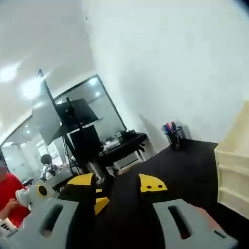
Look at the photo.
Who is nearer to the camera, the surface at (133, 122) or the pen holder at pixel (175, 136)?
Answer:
the pen holder at pixel (175, 136)
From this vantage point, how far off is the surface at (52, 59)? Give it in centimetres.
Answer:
134.4 centimetres
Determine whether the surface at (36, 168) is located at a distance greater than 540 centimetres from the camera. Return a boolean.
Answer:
false
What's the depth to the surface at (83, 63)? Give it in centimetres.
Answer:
190.0 centimetres
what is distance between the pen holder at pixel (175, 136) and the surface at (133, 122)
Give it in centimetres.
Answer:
111.4 centimetres
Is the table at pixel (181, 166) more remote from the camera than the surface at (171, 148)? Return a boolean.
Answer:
false
